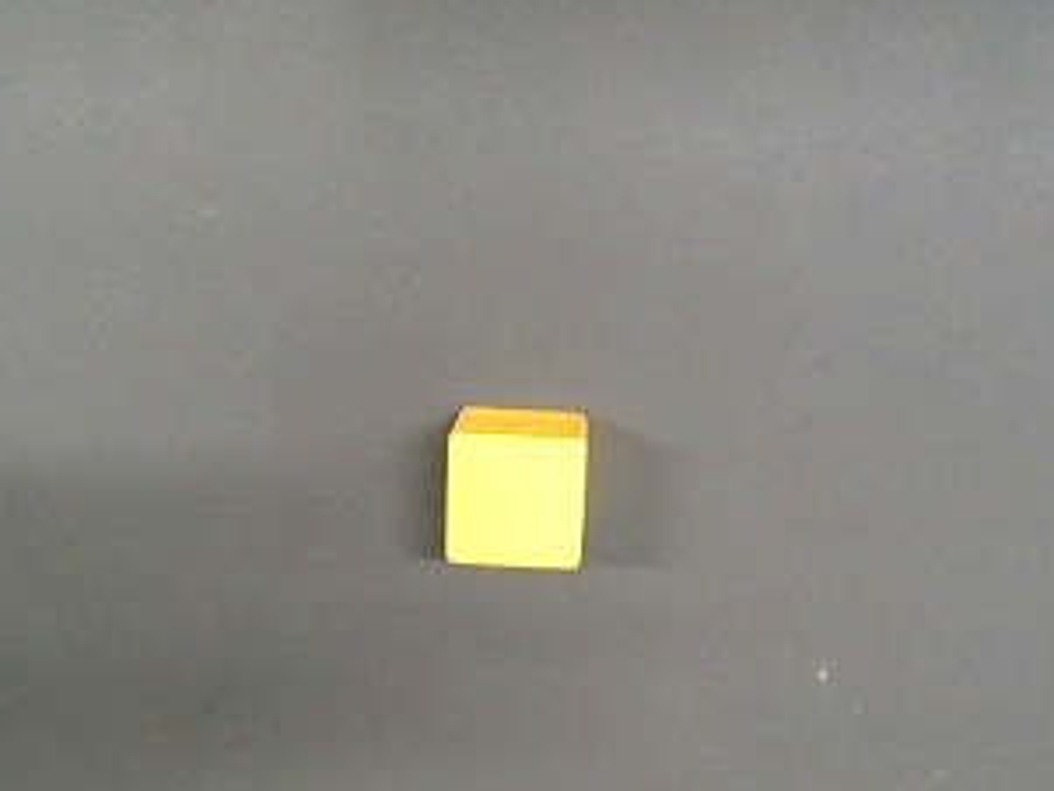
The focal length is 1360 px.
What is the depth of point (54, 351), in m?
0.541
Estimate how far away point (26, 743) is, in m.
0.583
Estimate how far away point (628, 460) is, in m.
0.548
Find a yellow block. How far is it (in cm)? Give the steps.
Location: (512, 456)
Edge pixels: (450, 485), (583, 491)
Apparent size = √((583 − 450)² + (491 − 485)²) = 133 px
Physical size ≈ 4.9 cm
Depth = focal length × physical size / apparent size = 1360 × 4.9 / 133 = 50.1 cm
